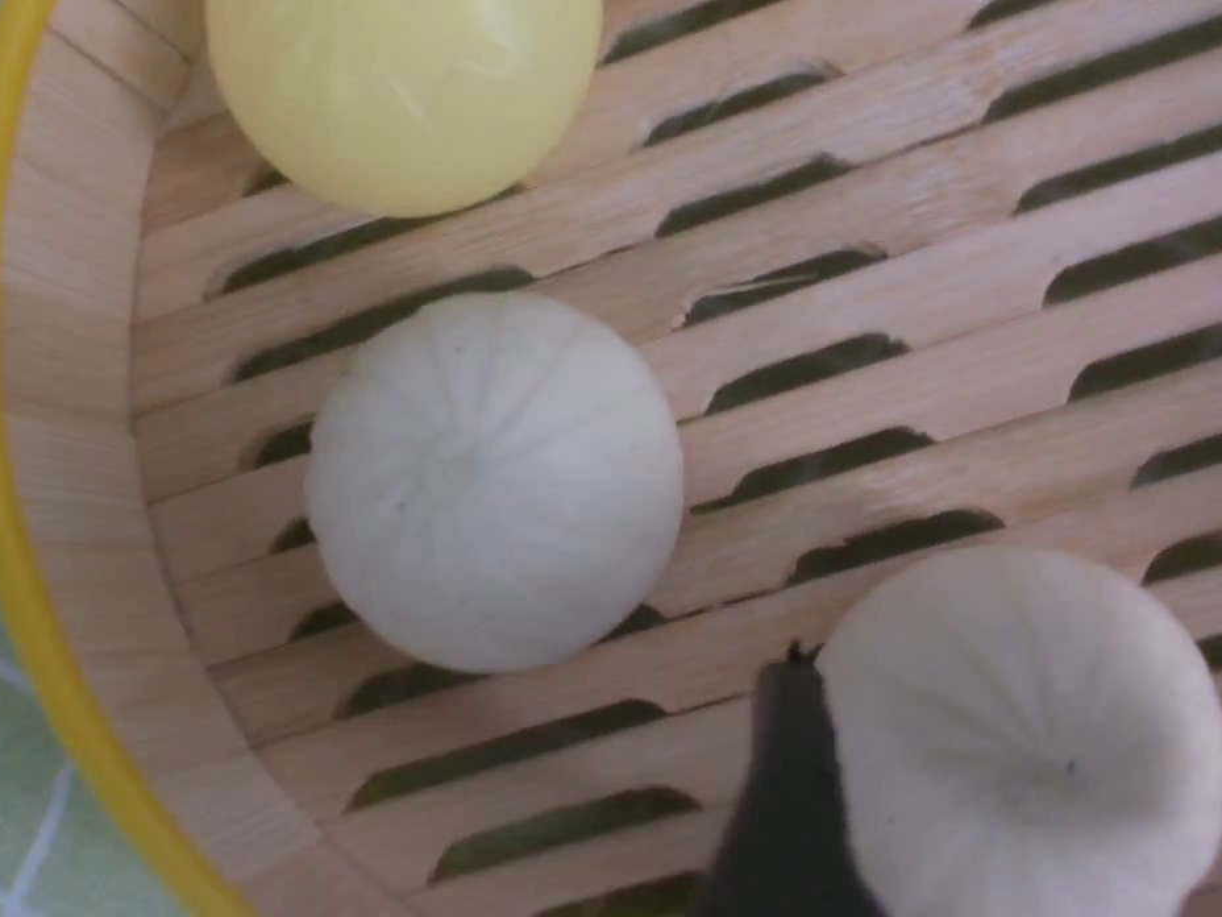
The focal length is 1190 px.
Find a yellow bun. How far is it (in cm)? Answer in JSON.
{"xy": [402, 71], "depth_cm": 16.0}
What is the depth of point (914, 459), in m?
0.178
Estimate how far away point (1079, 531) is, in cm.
17.4
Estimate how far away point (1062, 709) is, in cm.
13.7
